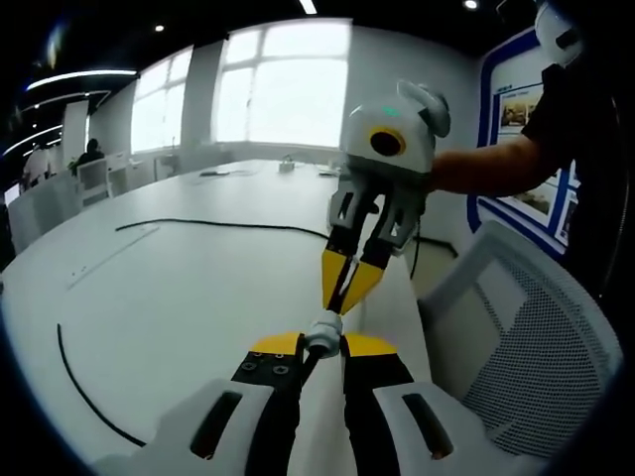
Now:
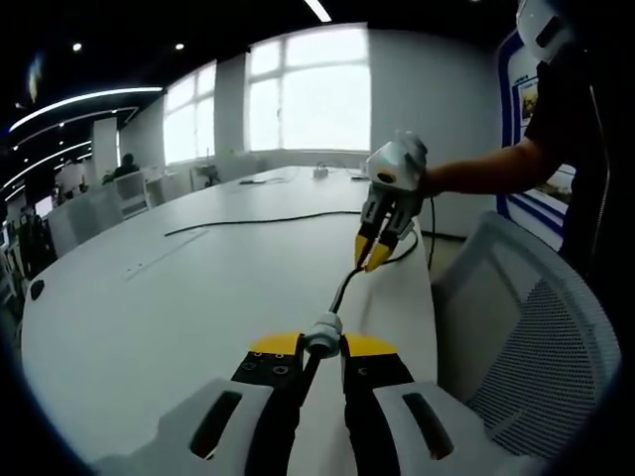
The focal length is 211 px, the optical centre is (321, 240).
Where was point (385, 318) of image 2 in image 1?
hidden
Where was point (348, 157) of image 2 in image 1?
[316, 152]
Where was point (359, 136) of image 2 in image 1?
[329, 132]
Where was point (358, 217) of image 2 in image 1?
[325, 220]
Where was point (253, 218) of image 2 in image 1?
[213, 214]
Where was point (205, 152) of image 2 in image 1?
[171, 141]
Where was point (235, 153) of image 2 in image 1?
[201, 143]
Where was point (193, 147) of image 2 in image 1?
[160, 135]
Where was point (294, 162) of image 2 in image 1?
[260, 155]
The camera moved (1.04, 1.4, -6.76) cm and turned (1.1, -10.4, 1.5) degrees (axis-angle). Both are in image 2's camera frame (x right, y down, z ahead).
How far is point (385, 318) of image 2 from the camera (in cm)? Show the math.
In image 1: hidden, so can't triangulate
Estimated depth ≈ 27.0 cm
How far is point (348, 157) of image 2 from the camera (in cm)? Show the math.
In image 1: (316, 152)
Lens distortion: small
Corrected for the turn = (316, 152) rotated by (-1.1, 10.4, -1.5) degrees = (352, 155)
Shift in x = 352 - 348 = 4 px, too small to triangulate
Estimated depth ≈ 231.9 cm
